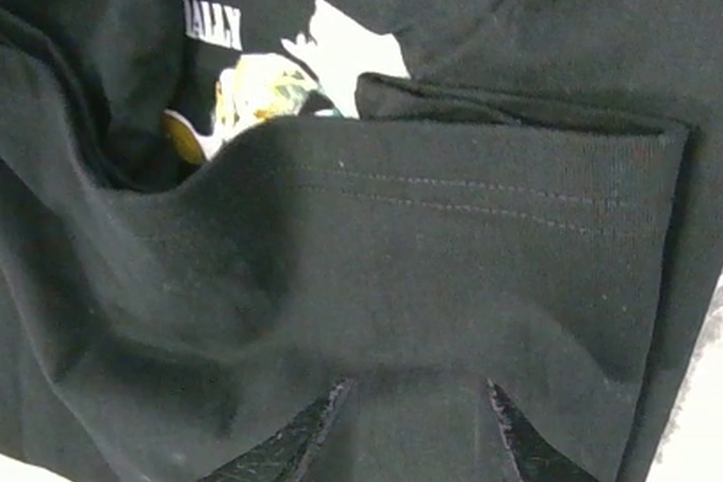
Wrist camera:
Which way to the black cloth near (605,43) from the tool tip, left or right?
Right, I think.
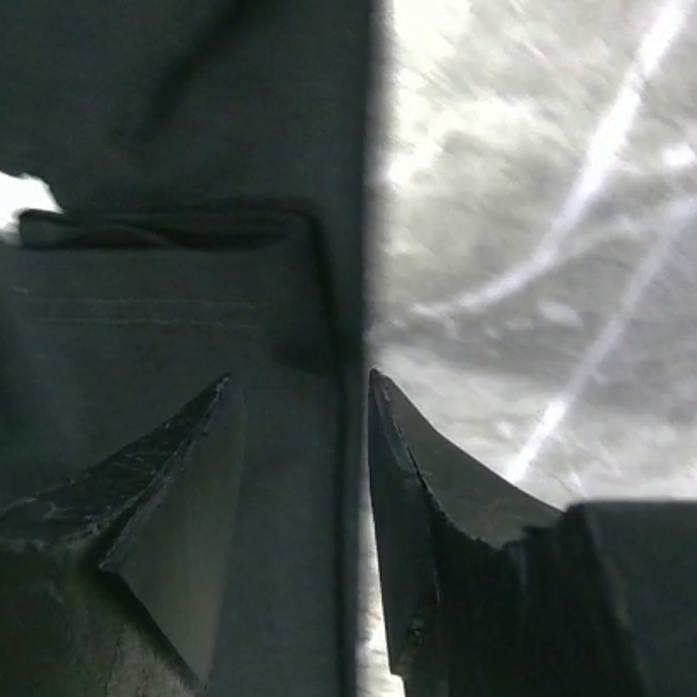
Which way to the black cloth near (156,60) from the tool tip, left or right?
Left, I think.
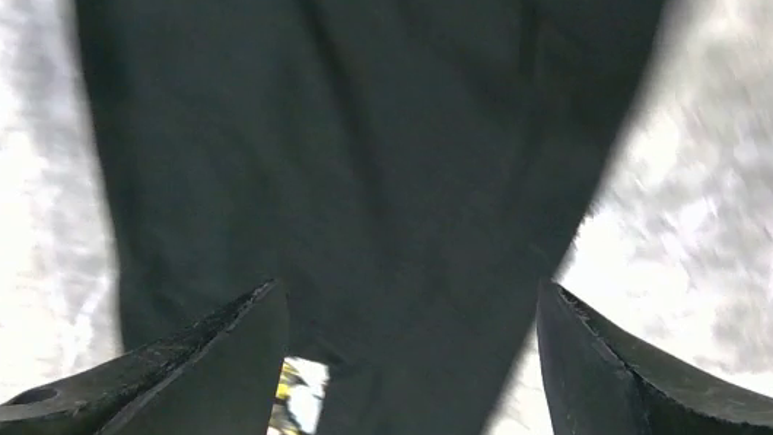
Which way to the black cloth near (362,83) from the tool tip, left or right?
Left, I think.
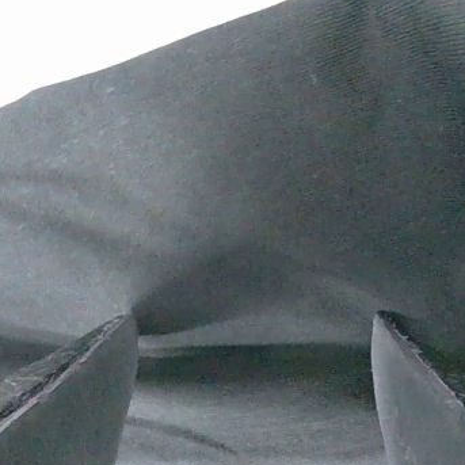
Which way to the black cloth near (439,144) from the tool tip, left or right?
Right, I think.
